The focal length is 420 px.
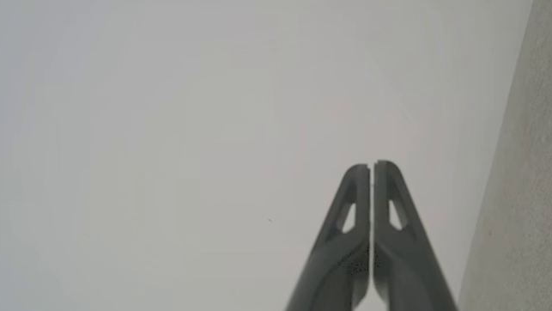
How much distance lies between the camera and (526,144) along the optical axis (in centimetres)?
33.2

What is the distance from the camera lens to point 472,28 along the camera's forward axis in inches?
19.79

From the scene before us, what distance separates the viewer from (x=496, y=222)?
0.42 m

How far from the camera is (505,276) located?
15.21 inches
